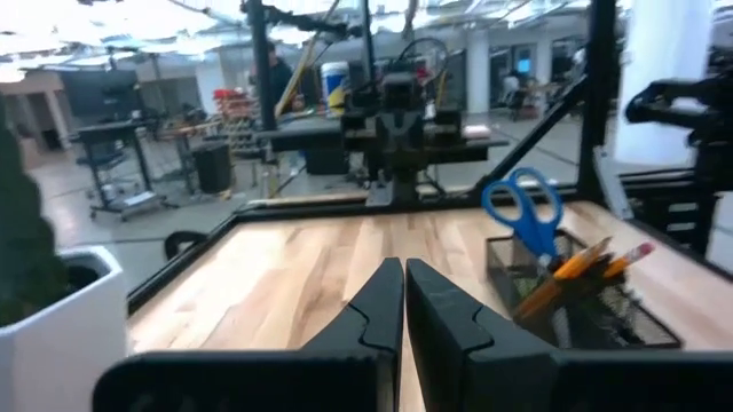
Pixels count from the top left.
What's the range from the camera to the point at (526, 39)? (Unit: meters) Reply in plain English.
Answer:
The distance from the camera to the point at (526, 39) is 3.212 m.
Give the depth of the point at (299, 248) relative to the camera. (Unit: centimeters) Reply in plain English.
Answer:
The distance between the lens and the point at (299, 248) is 50.1 cm.
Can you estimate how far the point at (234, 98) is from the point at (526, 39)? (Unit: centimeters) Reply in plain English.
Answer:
A string stretched from the point at (526, 39) to the point at (234, 98) would measure 272.1 cm.
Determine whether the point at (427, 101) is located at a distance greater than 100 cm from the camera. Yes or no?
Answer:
no
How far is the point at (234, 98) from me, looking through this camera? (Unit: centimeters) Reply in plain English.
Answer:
The camera sees the point at (234, 98) at a depth of 354.4 cm.
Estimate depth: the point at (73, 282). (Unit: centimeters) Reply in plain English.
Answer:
The point at (73, 282) sits 28.3 cm from the camera.
